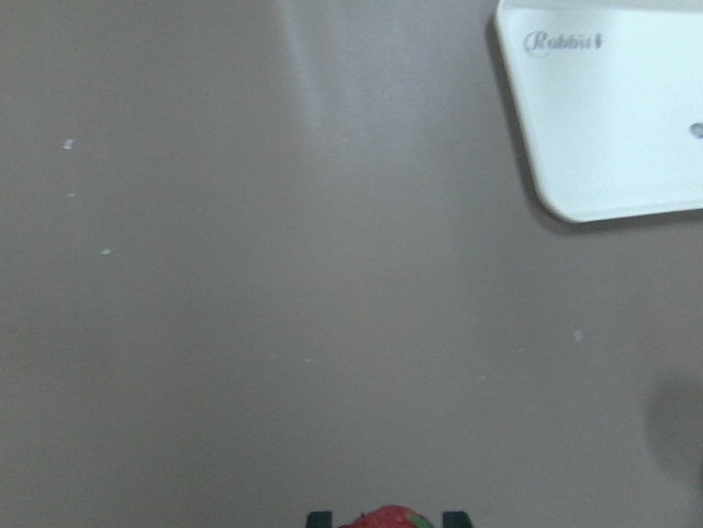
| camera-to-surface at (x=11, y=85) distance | 344 millimetres |
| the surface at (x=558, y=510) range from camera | 360 millimetres |
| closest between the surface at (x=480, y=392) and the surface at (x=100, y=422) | The surface at (x=100, y=422) |
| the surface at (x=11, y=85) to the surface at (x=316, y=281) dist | 246 millimetres |
